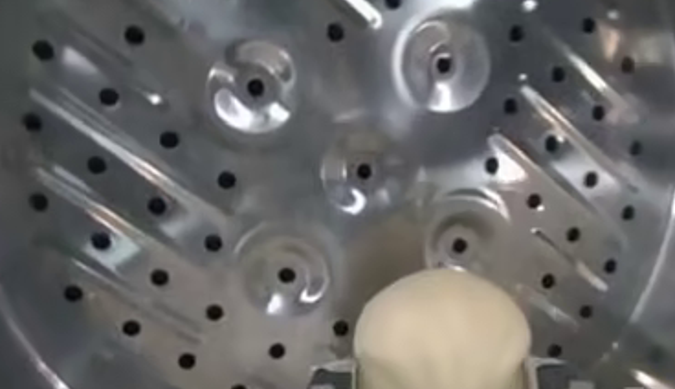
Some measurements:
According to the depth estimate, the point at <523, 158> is 246 mm from the camera.
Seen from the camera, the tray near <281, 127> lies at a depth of 237 mm.
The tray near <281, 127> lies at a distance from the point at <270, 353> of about 93 mm.
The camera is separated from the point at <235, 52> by 230 mm.
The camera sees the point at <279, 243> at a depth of 244 mm.
